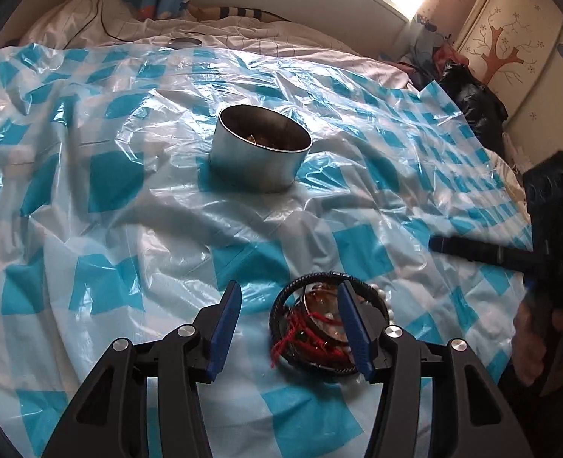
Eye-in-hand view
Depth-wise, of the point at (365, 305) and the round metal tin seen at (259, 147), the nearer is the point at (365, 305).
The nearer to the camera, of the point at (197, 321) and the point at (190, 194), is the point at (197, 321).
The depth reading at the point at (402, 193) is 12.2 inches.
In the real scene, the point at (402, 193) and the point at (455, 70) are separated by 36.8 inches, point to point.
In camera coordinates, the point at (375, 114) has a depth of 18.1 inches.
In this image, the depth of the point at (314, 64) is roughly 21.2 inches.
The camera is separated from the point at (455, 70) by 24.8 inches.
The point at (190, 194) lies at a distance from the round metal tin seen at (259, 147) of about 2.7 inches.
